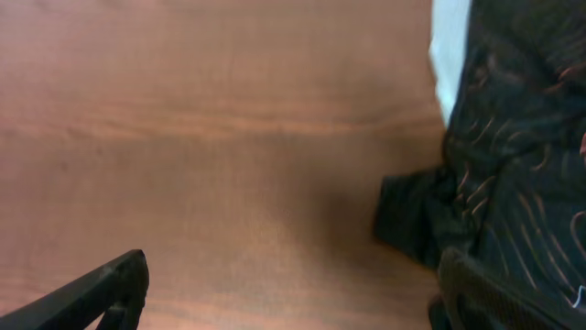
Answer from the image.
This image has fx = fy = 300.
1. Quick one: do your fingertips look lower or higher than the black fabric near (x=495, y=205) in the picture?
Lower.
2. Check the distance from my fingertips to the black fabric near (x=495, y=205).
Around 23.8 centimeters.
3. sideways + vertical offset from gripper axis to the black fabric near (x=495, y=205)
17.6 centimeters to the right / 6.7 centimeters down.
